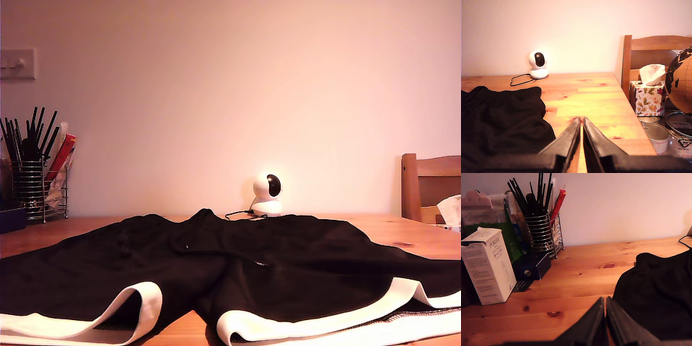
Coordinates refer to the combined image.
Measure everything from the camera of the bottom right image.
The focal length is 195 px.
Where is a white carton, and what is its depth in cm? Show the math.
Position in the image: (487, 266)
Opposite edges: (477, 230), (498, 303)
Size in the image = √((498 - 477)² + (303 - 230)²) = 76 px
Actual size ≈ 17.0 cm
Distance from the camera = focal length · actual size / size in the image = 195 · 17.0 / 76 = 43.6 cm
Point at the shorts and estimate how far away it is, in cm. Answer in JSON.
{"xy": [681, 292], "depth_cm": 40.9}
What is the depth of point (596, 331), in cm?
9.4
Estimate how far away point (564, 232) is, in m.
0.771
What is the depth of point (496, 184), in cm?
67.1
